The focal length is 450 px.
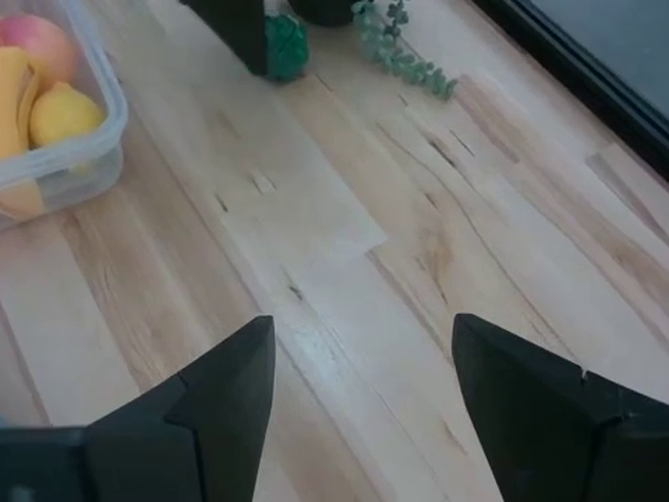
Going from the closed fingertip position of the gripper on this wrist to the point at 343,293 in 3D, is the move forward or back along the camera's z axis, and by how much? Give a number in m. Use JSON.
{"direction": "forward", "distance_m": 0.170}

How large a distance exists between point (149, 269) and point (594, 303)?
28.6 centimetres

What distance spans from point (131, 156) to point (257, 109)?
0.314ft

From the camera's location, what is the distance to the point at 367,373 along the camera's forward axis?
0.26 meters

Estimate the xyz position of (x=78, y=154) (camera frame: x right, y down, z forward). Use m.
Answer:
(-0.127, -0.048, 0.220)

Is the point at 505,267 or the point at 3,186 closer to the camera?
the point at 3,186

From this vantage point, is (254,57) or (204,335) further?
(254,57)

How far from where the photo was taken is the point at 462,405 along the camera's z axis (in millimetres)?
259

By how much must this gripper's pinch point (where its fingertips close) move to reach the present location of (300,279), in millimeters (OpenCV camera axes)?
(-29, -2, 170)

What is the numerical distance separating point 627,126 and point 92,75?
0.39m

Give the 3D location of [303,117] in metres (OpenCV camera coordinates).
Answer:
(-0.024, -0.099, 0.338)

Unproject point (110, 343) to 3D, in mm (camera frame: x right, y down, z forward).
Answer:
(-124, 51, 246)

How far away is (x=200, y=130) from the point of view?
1.048ft

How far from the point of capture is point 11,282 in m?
0.25

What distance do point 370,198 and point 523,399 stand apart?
0.25 m

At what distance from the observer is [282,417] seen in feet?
0.80

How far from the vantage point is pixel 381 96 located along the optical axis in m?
0.36

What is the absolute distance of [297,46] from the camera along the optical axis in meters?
0.33

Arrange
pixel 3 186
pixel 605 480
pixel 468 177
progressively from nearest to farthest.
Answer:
pixel 605 480 → pixel 3 186 → pixel 468 177

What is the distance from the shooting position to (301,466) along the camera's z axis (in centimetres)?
23.3

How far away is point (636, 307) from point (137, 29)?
421mm

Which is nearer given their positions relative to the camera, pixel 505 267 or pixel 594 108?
pixel 505 267

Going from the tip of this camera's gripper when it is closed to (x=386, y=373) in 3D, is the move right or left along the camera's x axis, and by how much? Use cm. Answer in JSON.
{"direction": "right", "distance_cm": 2.3}

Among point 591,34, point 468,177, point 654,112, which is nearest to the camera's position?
point 468,177

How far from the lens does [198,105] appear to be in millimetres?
329

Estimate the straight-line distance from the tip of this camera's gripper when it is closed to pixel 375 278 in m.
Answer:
0.18

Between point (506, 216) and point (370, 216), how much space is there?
99 mm
